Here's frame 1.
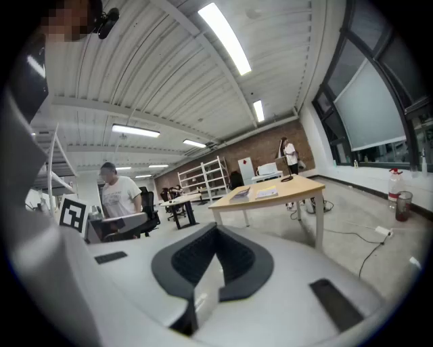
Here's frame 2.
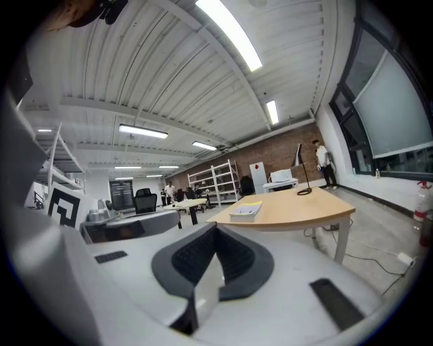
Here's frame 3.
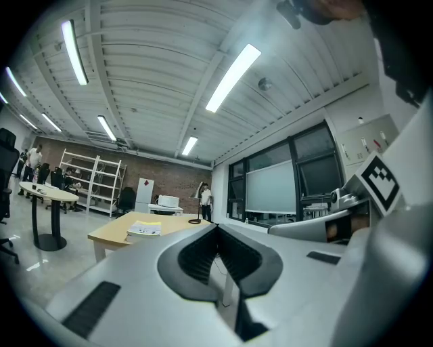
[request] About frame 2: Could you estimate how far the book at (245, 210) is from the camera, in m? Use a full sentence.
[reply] The book at (245, 210) has a depth from the camera of 0.72 m.
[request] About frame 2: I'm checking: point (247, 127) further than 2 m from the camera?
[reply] Yes.
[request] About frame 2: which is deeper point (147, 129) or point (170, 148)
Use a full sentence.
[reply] Seen from the camera, of point (147, 129) and point (170, 148) the further one is point (170, 148).
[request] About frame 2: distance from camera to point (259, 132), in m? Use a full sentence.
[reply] The range from the camera to point (259, 132) is 4.14 m.
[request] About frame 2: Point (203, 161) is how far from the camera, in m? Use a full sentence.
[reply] The estimated depth of point (203, 161) from the camera is 6.00 m.
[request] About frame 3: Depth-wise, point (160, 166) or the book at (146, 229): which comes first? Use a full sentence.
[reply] In the depth comparison of point (160, 166) and the book at (146, 229), the closer one is the book at (146, 229).
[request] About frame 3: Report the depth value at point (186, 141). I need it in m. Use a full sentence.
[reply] Relative to the camera, point (186, 141) sits at a depth of 3.31 m.
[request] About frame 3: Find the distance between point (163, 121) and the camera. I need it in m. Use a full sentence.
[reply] The depth at point (163, 121) is 2.38 m.
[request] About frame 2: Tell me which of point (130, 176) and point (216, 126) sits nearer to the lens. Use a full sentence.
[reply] In the depth comparison of point (130, 176) and point (216, 126), the closer one is point (216, 126).
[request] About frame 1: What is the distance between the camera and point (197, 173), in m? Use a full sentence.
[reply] Point (197, 173) is at a depth of 5.61 m.
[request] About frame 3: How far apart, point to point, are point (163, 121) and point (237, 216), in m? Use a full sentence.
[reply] The distance separating point (163, 121) and point (237, 216) is roughly 3.84 m.
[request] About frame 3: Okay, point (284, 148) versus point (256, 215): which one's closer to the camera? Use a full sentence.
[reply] Comparing point (284, 148) and point (256, 215), the smaller distance from the camera belongs to point (284, 148).
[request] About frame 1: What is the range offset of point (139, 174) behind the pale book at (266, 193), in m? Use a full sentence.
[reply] The difference in camera distance, point (139, 174) minus the pale book at (266, 193), is 4.53 m.
